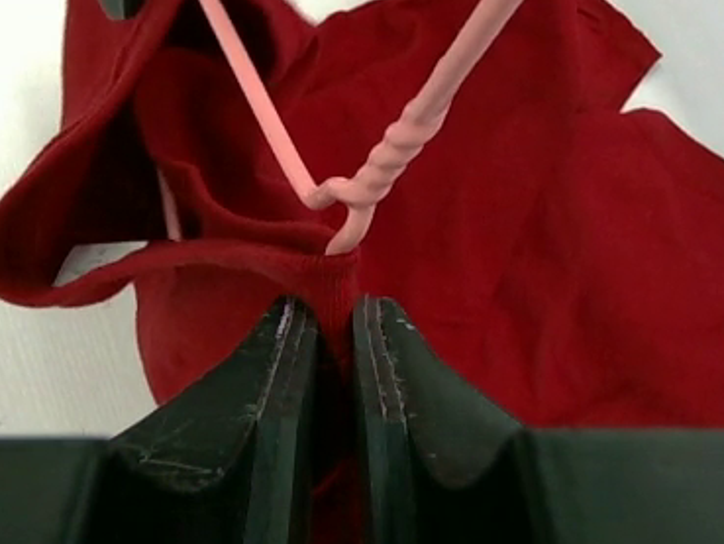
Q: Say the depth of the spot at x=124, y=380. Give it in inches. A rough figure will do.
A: Looking through the camera, the spot at x=124, y=380 is about 14 inches away.
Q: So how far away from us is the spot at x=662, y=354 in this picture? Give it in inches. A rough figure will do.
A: The camera is separated from the spot at x=662, y=354 by 17 inches.
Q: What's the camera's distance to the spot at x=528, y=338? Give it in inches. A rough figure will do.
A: From the viewpoint of this photo, the spot at x=528, y=338 is 16 inches away.
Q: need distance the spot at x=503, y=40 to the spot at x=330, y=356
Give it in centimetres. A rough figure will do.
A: As the crow flies, the spot at x=503, y=40 to the spot at x=330, y=356 is 35 centimetres.
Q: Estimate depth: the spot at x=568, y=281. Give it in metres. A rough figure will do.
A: Relative to the camera, the spot at x=568, y=281 sits at a depth of 0.42 metres.
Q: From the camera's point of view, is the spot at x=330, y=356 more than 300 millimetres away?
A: no
